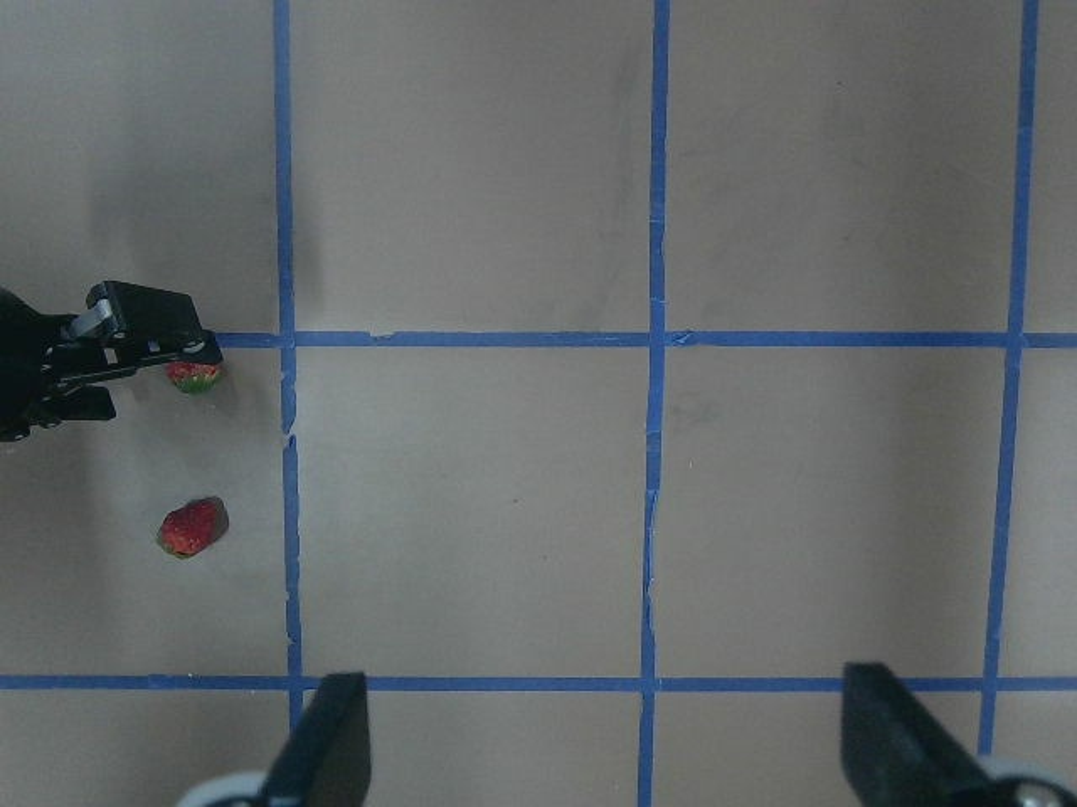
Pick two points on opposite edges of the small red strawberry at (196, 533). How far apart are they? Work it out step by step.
True size ≈ 3.1 cm
Edge pixels: (182, 508), (205, 549)
Apparent size = √((205 - 182)² + (549 - 508)²) = 47 px
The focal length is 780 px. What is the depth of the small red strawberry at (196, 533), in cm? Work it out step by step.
Depth = focal length × true size / apparent size = 780 × 3.1 / 47 = 51.4 cm
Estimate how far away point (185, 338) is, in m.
0.416
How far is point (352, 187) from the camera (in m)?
0.506
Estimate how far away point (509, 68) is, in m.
0.498
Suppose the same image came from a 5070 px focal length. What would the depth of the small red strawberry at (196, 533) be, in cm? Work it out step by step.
Depth = focal length × true size / apparent size = 5070 × 3.1 / 47 = 334.4 cm
